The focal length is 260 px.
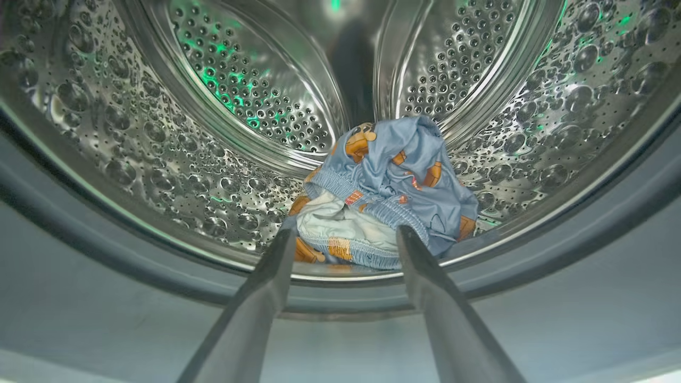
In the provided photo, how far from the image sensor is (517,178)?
271 mm

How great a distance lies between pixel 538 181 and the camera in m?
0.254

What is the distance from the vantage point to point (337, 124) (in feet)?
1.245

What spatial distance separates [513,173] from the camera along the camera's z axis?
27.7 centimetres

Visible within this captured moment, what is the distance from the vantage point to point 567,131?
24.4 cm

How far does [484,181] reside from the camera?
0.978 ft
